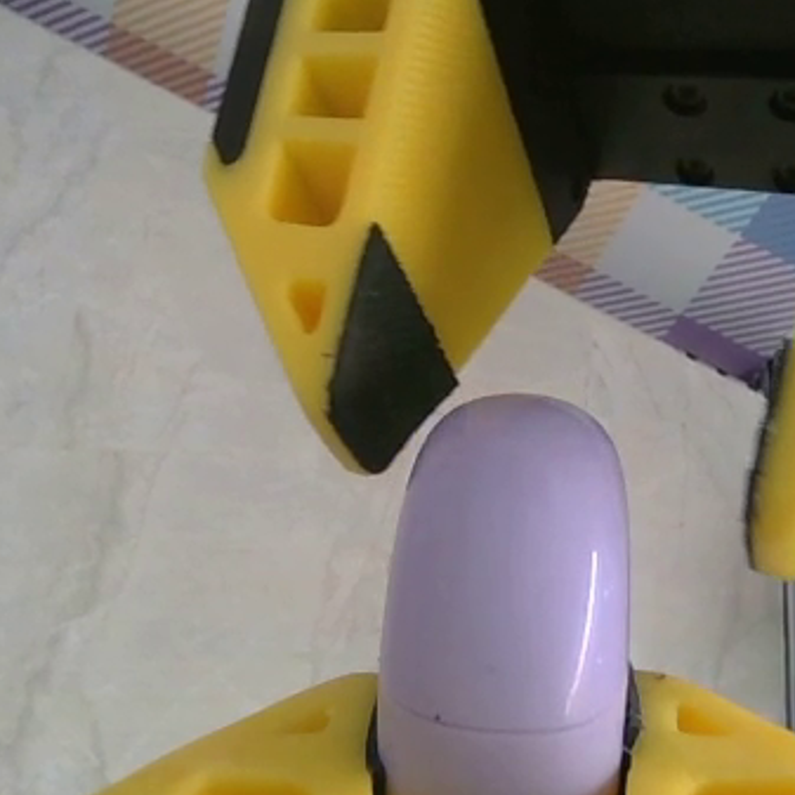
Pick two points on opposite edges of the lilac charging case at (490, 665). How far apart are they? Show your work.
Physical size ≈ 1.9 cm
Edge pixels: (380, 665), (631, 665)
Apparent size = 631 - 380 = 251 px
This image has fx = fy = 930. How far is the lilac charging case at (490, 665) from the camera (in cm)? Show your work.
Depth = focal length × physical size / apparent size = 930 × 1.9 / 251 = 7.0 cm
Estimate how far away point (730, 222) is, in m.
0.739
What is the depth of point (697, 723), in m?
0.079
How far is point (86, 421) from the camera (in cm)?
46.8
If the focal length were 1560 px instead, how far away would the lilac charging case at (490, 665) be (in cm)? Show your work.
Depth = focal length × physical size / apparent size = 1560 × 1.9 / 251 = 11.8 cm
